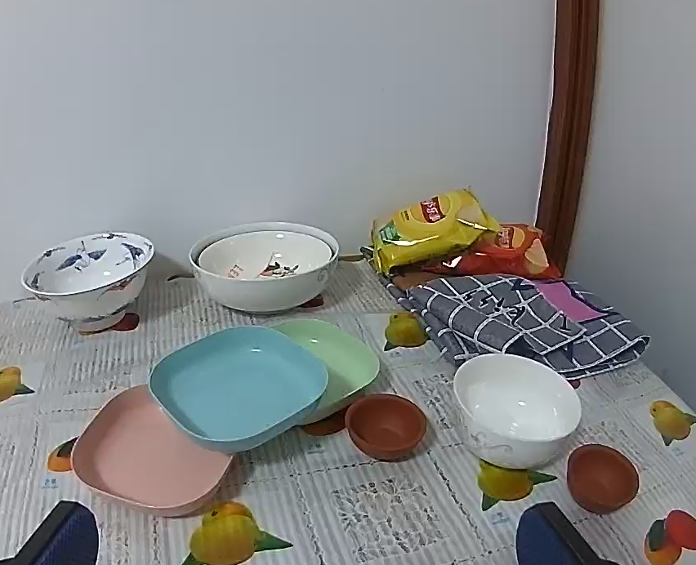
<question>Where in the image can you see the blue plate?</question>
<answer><238, 384></answer>
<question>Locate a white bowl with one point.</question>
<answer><517, 409></answer>
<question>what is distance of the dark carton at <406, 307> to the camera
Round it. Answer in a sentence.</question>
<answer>I can't answer that: there isn't a dark carton in the photo.</answer>
